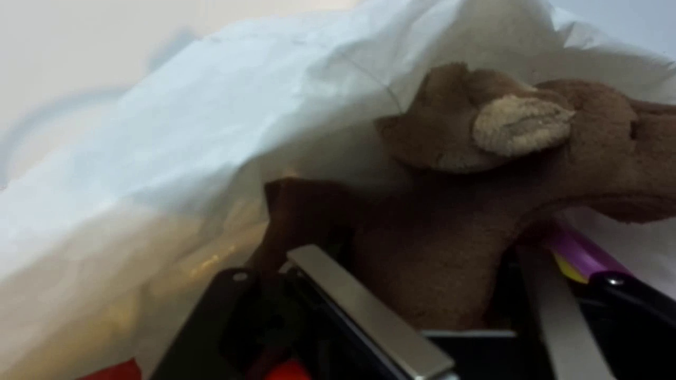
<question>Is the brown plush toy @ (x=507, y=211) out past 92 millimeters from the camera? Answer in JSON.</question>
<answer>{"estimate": true}</answer>
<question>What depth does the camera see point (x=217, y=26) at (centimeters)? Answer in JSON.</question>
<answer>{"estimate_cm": 16.2}</answer>
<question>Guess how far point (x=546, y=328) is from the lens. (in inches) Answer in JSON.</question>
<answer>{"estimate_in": 3.5}</answer>
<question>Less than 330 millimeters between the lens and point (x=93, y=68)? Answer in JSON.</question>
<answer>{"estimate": true}</answer>
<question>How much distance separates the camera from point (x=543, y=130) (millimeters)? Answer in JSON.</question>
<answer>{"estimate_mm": 108}</answer>
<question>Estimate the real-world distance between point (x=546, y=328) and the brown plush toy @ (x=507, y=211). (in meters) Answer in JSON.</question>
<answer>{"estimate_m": 0.039}</answer>
